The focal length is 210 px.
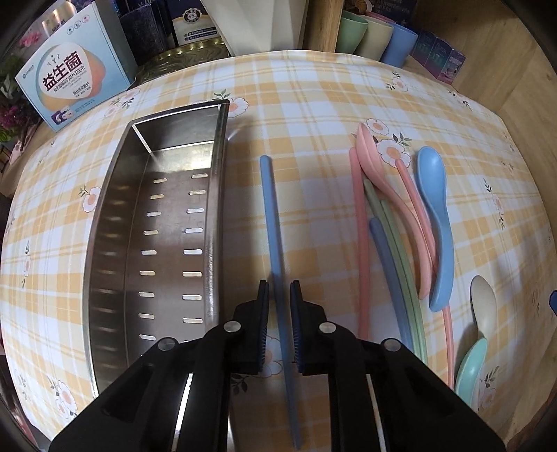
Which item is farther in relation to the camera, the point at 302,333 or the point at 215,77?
the point at 215,77

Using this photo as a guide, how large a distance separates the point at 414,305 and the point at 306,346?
10.8cm

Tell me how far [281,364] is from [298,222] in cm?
9.8

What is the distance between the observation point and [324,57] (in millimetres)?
230

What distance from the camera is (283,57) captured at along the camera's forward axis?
230 mm

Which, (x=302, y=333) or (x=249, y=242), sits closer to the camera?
(x=302, y=333)

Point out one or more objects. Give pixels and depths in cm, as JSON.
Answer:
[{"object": "lone blue chopstick", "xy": [272, 216], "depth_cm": 15.2}, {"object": "metal tray", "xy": [104, 243], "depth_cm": 11.3}, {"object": "plaid counter", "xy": [313, 104], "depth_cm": 20.0}, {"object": "perforated steel tray", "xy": [104, 226], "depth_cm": 11.4}]

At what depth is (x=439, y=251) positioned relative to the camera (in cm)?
12.9

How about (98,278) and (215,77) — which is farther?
(215,77)

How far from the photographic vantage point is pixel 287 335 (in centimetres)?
12.4

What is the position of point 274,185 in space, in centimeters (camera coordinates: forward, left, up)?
(16.2, 0.2, 3.5)

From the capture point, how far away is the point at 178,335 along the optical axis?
12.1cm

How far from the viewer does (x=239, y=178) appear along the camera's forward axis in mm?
164

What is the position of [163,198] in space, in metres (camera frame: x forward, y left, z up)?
(0.157, 0.093, 0.027)

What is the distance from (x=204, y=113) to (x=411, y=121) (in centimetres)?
23.6

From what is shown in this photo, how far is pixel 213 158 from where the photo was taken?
4.82 inches

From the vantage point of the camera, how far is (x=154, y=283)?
133mm

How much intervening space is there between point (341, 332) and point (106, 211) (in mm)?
161
